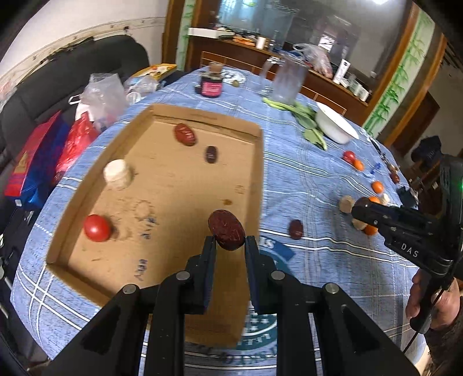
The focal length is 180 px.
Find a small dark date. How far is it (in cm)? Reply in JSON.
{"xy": [225, 227], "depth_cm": 11.7}
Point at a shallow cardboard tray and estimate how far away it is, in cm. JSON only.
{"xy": [182, 188], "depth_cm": 21.9}
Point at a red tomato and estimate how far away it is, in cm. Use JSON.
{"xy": [97, 229], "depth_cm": 14.1}
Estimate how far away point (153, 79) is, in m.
0.749
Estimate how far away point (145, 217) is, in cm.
18.6
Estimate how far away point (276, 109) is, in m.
0.425
